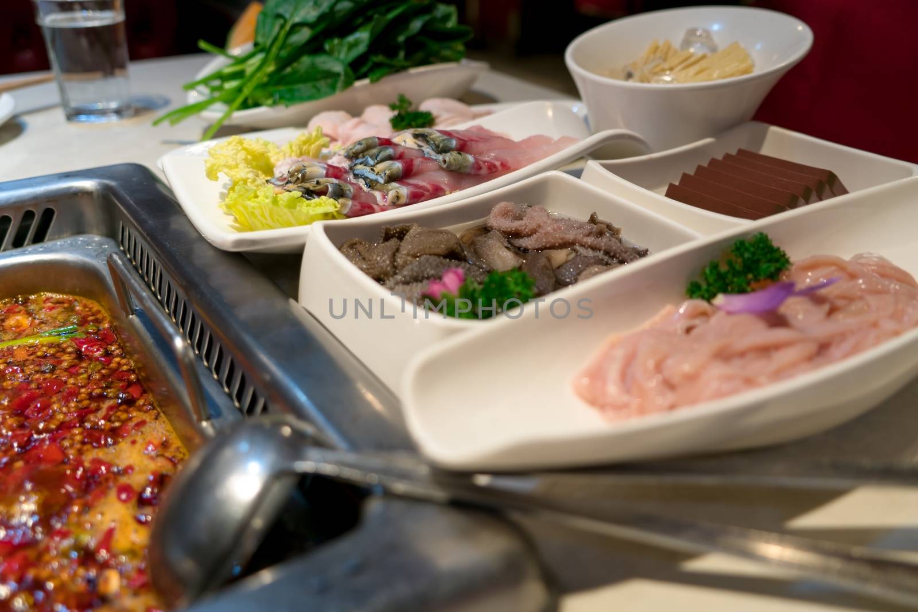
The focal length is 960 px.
How far apart, point to point, are the duck blood slice seen at x=766, y=180 and the metal tray grate seen at x=189, y=322?
a: 31.2 cm b: 15.5 cm c: 62.8 cm
-> a
